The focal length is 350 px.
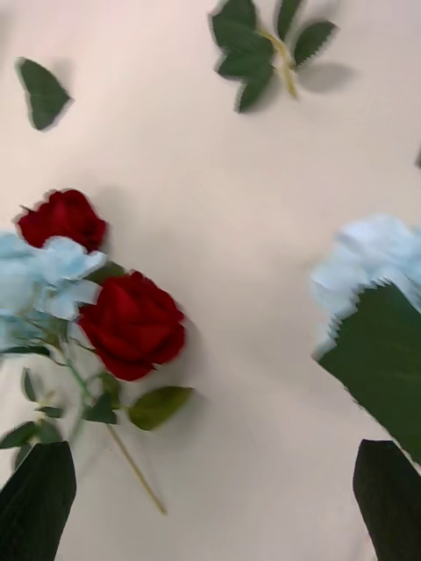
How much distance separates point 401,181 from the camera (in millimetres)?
231

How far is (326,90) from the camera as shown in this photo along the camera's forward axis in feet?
0.874

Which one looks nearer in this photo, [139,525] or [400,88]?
[400,88]

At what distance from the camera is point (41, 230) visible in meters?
0.356

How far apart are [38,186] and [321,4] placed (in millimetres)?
403

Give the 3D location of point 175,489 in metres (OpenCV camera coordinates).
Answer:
(-0.027, 0.187, 0.306)

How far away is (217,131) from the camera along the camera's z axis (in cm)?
32.1

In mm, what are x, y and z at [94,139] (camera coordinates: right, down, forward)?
(-139, -176, 425)

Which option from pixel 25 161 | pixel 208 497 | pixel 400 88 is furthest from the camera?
pixel 25 161

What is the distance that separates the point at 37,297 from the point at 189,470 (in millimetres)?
202

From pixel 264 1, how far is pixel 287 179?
17.4cm

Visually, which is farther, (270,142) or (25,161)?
(25,161)

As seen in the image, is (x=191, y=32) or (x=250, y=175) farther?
(x=191, y=32)

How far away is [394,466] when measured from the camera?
0.084m

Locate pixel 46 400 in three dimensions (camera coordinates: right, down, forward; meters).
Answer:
(-0.199, 0.147, 0.425)

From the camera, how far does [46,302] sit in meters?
0.302

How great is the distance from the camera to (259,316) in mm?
279

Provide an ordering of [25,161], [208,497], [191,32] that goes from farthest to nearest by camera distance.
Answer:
[25,161]
[191,32]
[208,497]

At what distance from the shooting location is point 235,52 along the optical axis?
1.009 ft

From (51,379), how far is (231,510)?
26.6 centimetres

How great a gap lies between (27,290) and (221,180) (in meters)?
0.197

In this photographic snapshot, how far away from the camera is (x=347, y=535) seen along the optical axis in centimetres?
22.8

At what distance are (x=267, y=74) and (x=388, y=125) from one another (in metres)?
0.109
